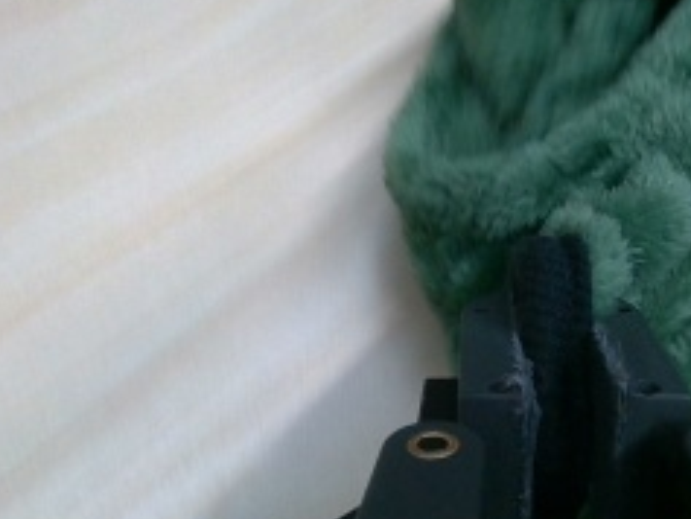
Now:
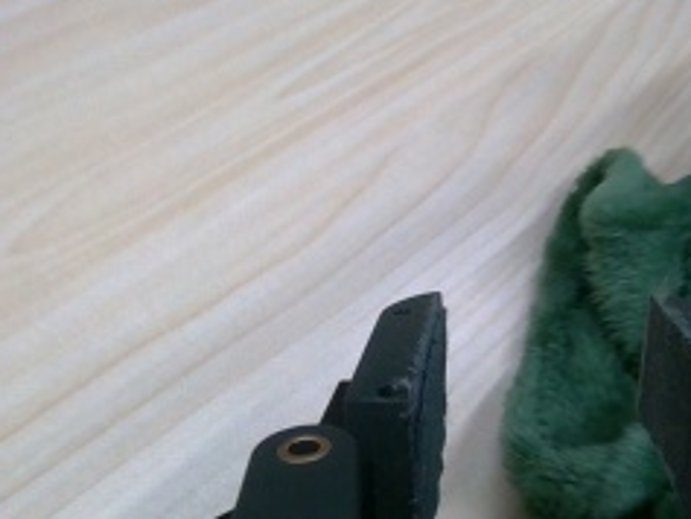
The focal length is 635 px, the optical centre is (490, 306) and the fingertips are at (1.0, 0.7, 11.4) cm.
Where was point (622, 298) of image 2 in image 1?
[505, 73]
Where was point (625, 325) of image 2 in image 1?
[504, 96]
